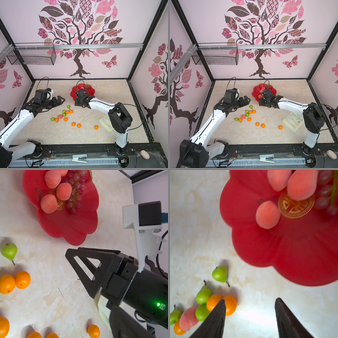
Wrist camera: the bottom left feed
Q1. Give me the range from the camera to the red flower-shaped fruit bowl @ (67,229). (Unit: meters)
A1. 0.361

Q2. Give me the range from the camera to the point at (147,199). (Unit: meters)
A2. 0.806

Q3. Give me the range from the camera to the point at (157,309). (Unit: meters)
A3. 0.207

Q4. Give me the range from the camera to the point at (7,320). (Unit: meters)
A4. 0.221

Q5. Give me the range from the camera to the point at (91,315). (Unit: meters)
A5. 0.445

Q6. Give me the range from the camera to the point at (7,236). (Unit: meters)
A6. 0.245

